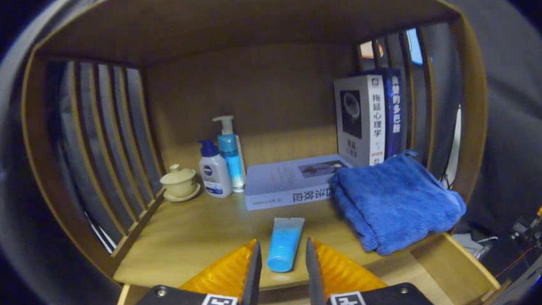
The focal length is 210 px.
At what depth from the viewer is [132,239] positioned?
0.26 metres

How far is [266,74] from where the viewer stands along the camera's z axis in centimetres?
44.1

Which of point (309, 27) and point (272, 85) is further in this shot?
point (272, 85)

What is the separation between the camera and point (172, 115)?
0.44 m

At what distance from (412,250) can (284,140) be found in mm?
397

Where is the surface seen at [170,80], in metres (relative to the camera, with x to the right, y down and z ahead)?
(-0.236, -0.197, 0.417)

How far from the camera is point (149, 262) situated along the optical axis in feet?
0.73

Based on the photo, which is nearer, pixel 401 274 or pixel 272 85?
pixel 401 274

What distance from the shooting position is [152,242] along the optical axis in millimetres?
271

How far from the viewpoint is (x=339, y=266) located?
0.305ft

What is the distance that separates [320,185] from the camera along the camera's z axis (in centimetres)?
35.3

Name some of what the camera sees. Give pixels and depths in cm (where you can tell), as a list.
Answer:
- folded towel [397, 201]: 22.0 cm
- open drawer [444, 274]
- blue tube [285, 243]: 21.9 cm
- bench [179, 239]: 28.0 cm

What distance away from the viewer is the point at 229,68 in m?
0.43

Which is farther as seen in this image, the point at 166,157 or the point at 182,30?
the point at 166,157

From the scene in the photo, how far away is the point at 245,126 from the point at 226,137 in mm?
88

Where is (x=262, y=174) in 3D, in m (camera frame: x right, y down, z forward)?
(-0.018, 0.053, 0.437)

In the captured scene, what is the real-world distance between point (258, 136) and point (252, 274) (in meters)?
0.41

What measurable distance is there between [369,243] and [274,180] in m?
0.23
